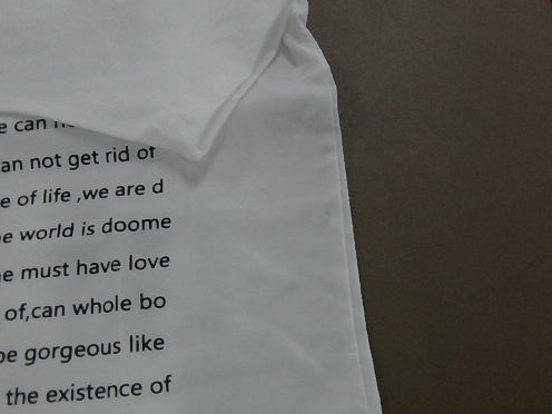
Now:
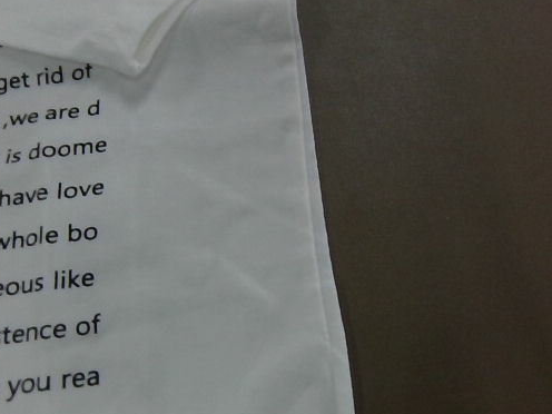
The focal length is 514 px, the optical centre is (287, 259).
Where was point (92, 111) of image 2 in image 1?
[157, 189]
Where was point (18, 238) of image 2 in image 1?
[96, 305]
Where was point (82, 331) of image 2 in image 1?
[156, 389]
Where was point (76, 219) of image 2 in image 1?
[146, 289]
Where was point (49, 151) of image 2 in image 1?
[120, 226]
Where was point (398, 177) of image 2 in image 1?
[425, 260]
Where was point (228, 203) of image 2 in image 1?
[279, 278]
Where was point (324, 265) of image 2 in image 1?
[362, 337]
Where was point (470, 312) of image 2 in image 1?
[484, 381]
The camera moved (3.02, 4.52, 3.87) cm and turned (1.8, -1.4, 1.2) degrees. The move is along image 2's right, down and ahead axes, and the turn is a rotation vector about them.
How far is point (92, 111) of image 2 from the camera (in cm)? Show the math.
Match in image 1: (157, 189)
Lens distortion: small
Without the rotation = (157, 189) rotated by (-1.8, 1.4, -1.2) degrees = (169, 208)
Parallax in y = 208 - 111 = 97 px
Pixels from centre = 208 - 259 = -51 px
Depth = (focal length * move down - pixels from centre * move ahead) / parallax = (514 * 4.52 - (-51) * 3.87) / 97 = (2323.28 - (-197.37)) / 97 = 2520.65 / 97 = 26.0 cm
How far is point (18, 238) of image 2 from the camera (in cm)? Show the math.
Match in image 1: (96, 305)
Lens distortion: small
Without the rotation = (96, 305) rotated by (-1.8, 1.4, -1.2) degrees = (111, 325)
Parallax in x = 111 - 18 = 93 px
Pixels from centre = 111 - 287 = -176 px
Depth = (focal length * move right - pixels from centre * move ahead) / parallax = (514 * 3.02 - (-176) * 3.87) / 93 = (1552.28 - (-681.12)) / 93 = 2233.4 / 93 = 24.0 cm
